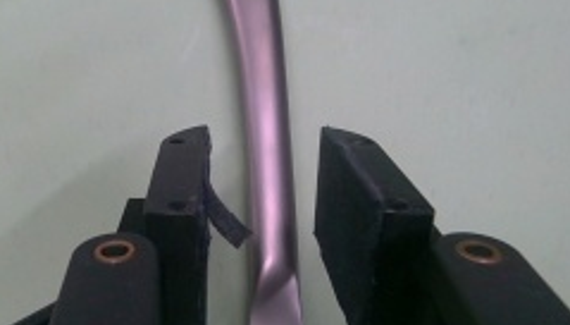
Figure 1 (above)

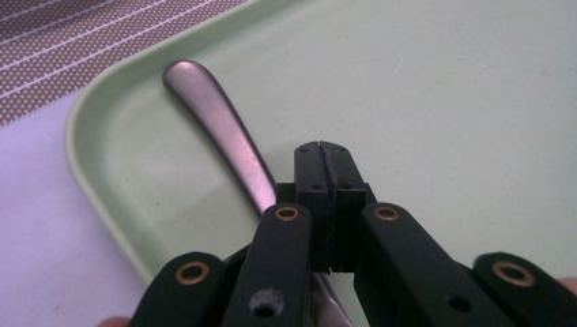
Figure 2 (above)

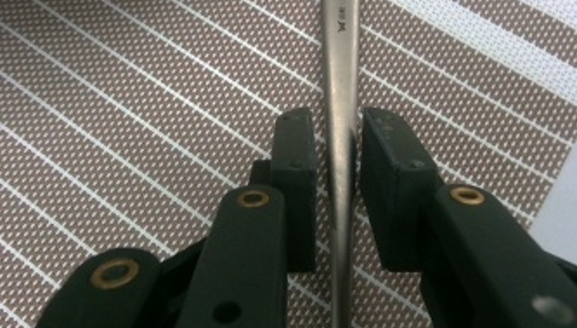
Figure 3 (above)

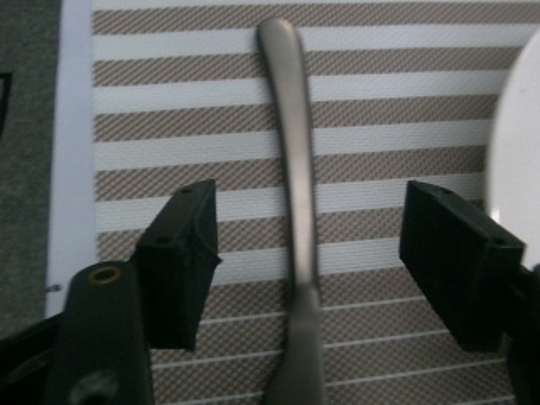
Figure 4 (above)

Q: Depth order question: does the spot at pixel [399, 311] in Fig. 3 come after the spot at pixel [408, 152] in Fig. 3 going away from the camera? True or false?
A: true
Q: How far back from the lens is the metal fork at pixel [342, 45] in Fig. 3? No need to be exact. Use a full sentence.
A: The depth of the metal fork at pixel [342, 45] in Fig. 3 is 105 mm.
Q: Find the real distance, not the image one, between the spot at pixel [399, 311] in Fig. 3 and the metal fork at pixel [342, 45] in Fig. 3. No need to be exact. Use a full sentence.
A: The distance separating the spot at pixel [399, 311] in Fig. 3 and the metal fork at pixel [342, 45] in Fig. 3 is roughly 75 mm.
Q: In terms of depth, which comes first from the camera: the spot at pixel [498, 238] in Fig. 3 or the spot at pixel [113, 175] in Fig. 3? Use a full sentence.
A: From the camera's viewpoint, the closer of the spot at pixel [498, 238] in Fig. 3 and the spot at pixel [113, 175] in Fig. 3 is the spot at pixel [498, 238] in Fig. 3.
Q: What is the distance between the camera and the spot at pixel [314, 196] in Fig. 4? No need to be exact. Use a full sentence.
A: Measured from the camera, the spot at pixel [314, 196] in Fig. 4 is 138 mm away.
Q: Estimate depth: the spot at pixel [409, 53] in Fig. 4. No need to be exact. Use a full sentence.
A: The spot at pixel [409, 53] in Fig. 4 has a depth from the camera of 155 mm.
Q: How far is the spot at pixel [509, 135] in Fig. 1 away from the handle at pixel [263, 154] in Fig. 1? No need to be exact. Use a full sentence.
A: The 3D distance between the spot at pixel [509, 135] in Fig. 1 and the handle at pixel [263, 154] in Fig. 1 comes to 74 mm.
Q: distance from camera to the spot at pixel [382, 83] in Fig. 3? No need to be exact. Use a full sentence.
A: Measured from the camera, the spot at pixel [382, 83] in Fig. 3 is 113 mm away.
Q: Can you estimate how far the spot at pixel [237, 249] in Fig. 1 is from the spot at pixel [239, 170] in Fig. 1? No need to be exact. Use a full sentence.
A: The estimated distance from the spot at pixel [237, 249] in Fig. 1 to the spot at pixel [239, 170] in Fig. 1 is 28 mm.
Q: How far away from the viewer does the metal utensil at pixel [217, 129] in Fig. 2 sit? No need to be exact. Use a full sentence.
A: From where the picture was taken, the metal utensil at pixel [217, 129] in Fig. 2 is about 115 mm away.
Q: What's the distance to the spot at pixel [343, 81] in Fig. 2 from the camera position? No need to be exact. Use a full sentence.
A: From the look of it, the spot at pixel [343, 81] in Fig. 2 is 137 mm from the camera.
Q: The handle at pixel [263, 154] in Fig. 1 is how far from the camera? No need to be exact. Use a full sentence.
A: The distance from the camera to the handle at pixel [263, 154] in Fig. 1 is 131 mm.
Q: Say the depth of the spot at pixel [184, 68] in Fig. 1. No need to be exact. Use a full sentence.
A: The camera's distance to the spot at pixel [184, 68] in Fig. 1 comes out to 139 mm.
